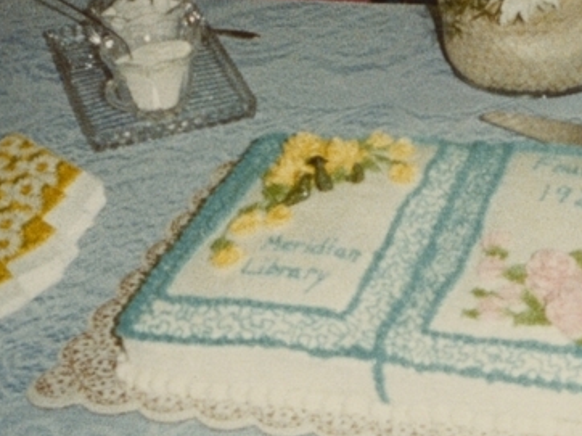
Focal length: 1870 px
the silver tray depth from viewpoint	1.61 m
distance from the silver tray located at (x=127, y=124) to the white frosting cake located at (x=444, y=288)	0.45 m
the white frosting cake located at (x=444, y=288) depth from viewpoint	1.28 m
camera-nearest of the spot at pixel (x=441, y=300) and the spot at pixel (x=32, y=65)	The spot at pixel (x=441, y=300)
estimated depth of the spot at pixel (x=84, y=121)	1.62 m
